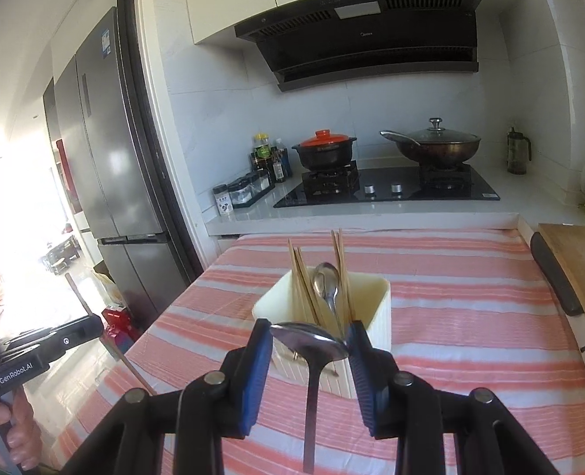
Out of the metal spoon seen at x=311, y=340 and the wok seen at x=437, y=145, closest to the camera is the metal spoon.
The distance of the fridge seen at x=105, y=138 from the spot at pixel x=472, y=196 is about 141.7 cm.
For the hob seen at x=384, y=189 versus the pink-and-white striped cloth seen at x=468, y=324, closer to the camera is the pink-and-white striped cloth.
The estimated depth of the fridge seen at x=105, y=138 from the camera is 92.9 cm.
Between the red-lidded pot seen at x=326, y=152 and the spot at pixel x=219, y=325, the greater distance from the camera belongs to the red-lidded pot seen at x=326, y=152.
